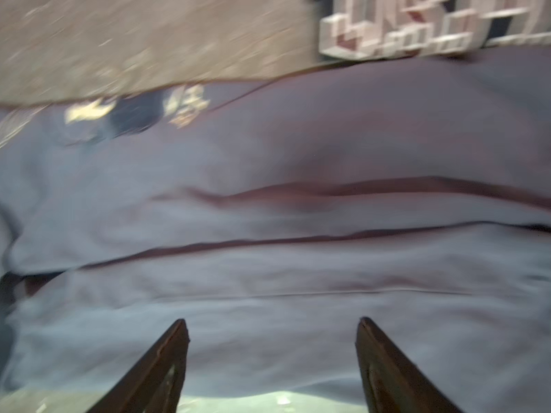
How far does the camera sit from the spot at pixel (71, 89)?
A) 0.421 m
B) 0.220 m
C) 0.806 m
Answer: B)
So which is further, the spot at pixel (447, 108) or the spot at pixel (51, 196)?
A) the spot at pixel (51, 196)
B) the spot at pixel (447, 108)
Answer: A)
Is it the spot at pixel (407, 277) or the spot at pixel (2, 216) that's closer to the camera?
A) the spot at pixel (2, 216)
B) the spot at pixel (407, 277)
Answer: B)
